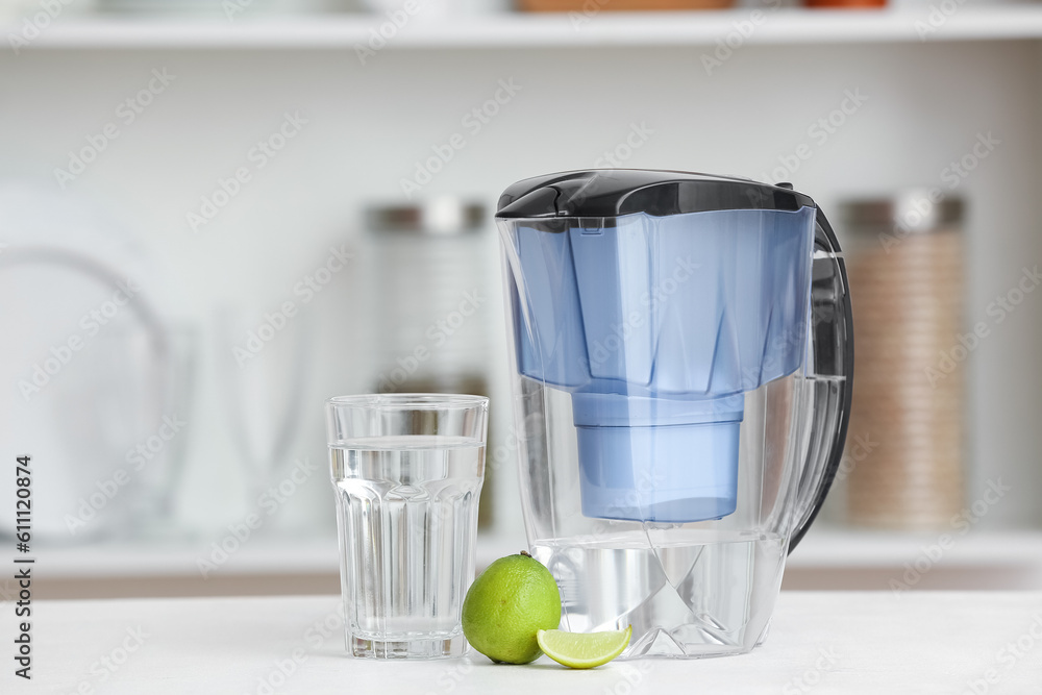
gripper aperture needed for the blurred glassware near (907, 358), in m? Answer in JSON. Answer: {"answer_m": 0.100}
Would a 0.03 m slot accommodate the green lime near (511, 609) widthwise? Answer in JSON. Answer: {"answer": false}
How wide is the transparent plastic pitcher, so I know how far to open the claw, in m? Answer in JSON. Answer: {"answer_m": 0.179}
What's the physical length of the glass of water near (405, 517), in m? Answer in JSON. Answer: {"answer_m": 0.142}
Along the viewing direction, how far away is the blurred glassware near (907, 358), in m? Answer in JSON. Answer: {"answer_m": 1.536}
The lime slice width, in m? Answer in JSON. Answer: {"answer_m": 0.018}
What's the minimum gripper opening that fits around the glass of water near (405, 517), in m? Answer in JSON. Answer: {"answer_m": 0.076}
